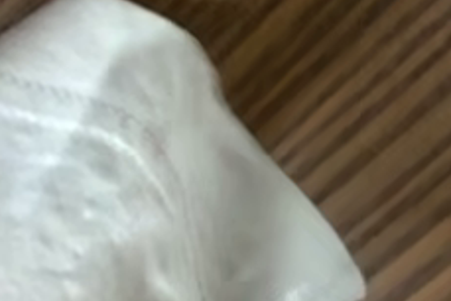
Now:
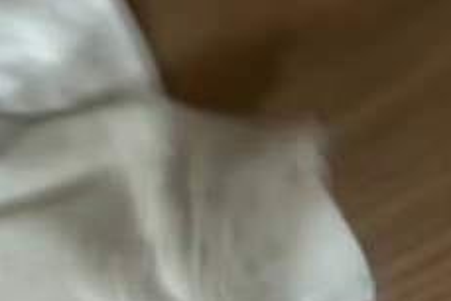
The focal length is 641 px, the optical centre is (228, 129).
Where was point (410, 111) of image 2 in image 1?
[273, 76]
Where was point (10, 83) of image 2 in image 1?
out of view
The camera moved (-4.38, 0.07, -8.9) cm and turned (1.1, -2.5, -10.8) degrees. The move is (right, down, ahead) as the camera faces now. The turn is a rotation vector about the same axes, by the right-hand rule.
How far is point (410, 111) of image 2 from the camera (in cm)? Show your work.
In image 1: (273, 76)
Lens distortion: small
With the camera's turn undone = (273, 76) rotated by (-1.1, 2.5, 10.8) degrees = (309, 100)
Shift in x = 309 − 410 = -101 px
Pixels from centre = 309 − 228 = 81 px
Depth = (focal length × move right − pixels from centre × move ahead) / shift = (641 × (-4.38) − 81 × (-8.9)) / (-101) = (-2807.58 − (-720.9)) / (-101) = -2086.68 / (-101) = 20.7 cm
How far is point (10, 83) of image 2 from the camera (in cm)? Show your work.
In image 1: out of view, so can't triangulate
Depth by eye ≈ 21.1 cm
